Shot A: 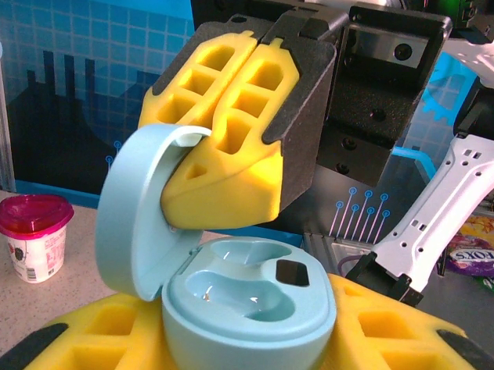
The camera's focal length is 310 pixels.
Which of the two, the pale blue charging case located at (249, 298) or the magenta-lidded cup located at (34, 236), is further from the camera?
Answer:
magenta-lidded cup
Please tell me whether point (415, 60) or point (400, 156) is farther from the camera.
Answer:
point (400, 156)
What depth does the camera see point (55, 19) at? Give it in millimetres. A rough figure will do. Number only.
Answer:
584
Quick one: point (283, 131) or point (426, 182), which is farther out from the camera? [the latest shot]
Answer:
point (426, 182)
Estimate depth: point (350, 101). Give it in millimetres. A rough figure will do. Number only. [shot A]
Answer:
118
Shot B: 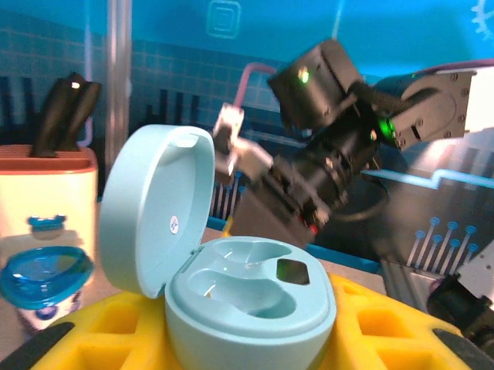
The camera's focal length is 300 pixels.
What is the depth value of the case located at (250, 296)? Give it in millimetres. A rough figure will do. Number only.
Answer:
70
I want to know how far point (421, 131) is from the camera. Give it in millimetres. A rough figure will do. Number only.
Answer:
247
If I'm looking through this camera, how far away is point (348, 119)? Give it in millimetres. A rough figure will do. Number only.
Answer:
283
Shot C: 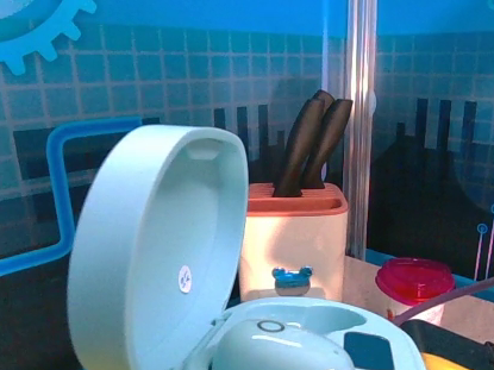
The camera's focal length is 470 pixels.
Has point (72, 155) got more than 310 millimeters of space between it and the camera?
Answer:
Yes
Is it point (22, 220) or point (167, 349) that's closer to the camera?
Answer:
point (167, 349)
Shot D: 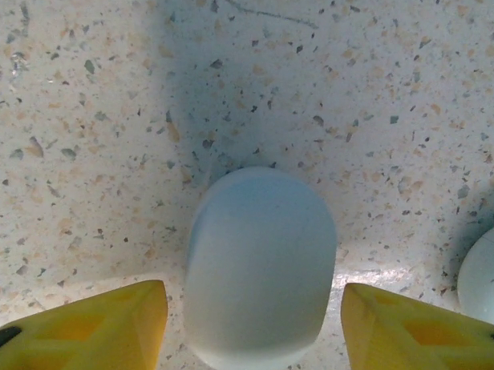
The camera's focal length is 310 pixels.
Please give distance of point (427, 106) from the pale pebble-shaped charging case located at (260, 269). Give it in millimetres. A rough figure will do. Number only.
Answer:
78
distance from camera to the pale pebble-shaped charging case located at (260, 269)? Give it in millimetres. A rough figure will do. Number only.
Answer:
74
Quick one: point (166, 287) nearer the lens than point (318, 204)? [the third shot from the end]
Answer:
Yes
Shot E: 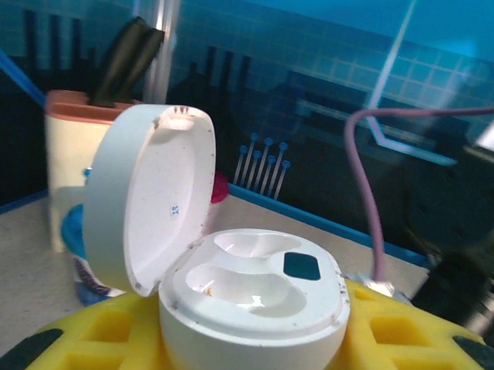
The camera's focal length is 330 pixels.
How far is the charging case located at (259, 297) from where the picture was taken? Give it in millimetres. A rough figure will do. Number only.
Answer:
64
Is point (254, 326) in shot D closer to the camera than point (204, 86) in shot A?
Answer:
Yes
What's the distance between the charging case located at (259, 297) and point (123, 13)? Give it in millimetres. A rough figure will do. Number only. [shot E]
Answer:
729
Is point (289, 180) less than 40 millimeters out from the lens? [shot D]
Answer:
No
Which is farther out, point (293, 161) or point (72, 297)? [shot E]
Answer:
point (293, 161)
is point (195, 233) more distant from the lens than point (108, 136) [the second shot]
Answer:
No
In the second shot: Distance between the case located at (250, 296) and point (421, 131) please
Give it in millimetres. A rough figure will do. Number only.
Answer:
239
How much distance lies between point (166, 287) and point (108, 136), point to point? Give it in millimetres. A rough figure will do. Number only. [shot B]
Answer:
815
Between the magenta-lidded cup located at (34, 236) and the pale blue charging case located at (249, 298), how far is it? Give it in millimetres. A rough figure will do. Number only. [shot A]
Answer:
436
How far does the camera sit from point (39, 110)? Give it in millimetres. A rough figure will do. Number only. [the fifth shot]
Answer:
549
